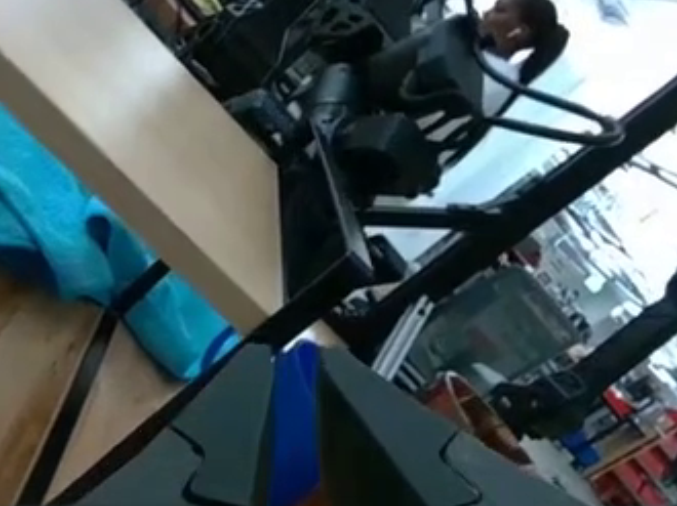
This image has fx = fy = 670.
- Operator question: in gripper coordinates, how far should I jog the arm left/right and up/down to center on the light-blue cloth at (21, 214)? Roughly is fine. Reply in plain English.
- To center the light-blue cloth at (21, 214) on the tool axis, the gripper moves 14 centimetres left and 5 centimetres down.
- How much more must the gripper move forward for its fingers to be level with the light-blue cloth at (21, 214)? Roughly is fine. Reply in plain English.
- In the gripper's forward direction, the gap from the tips to the light-blue cloth at (21, 214) measures 26 centimetres.
